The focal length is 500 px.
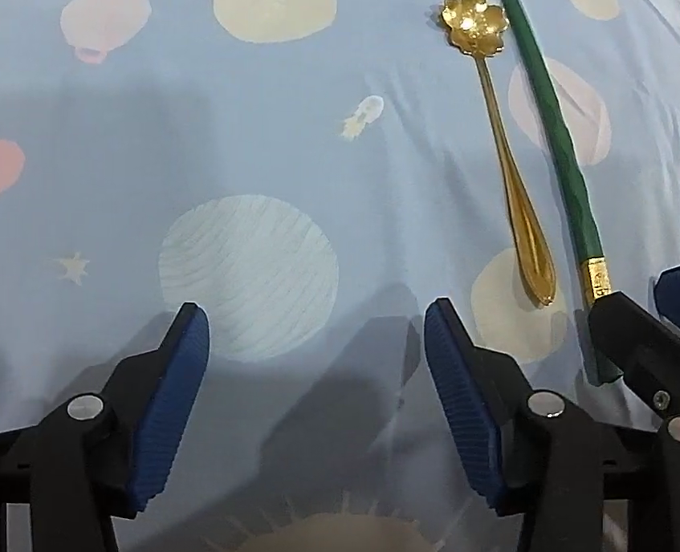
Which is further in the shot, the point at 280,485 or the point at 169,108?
the point at 169,108

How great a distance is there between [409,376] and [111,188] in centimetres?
10.1

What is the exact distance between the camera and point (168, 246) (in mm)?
132

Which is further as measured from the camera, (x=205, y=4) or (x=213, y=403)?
(x=205, y=4)

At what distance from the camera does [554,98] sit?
0.165 m

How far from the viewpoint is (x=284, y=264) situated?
13.6 cm

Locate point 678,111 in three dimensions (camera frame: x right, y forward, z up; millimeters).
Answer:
(159, 181, 67)

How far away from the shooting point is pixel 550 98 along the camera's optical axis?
0.542ft

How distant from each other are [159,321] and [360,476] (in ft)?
0.220

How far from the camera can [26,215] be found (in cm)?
12.7

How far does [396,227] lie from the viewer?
0.144 metres

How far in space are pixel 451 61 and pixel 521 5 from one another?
54 mm

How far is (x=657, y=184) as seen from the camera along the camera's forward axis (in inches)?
6.51

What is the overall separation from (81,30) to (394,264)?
0.137 meters

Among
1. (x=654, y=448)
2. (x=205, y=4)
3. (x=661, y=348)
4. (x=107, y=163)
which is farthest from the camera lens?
(x=205, y=4)

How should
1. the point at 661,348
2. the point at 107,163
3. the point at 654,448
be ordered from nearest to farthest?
1. the point at 654,448
2. the point at 661,348
3. the point at 107,163

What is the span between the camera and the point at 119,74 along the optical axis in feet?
0.468

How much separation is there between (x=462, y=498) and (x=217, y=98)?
0.464 feet

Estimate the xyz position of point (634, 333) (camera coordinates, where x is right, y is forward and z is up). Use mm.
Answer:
(82, 121, -20)

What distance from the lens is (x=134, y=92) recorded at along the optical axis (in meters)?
0.142

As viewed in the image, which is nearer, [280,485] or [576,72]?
[280,485]

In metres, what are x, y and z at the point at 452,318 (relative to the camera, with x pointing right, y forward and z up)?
(0.027, 0.115, -0.010)
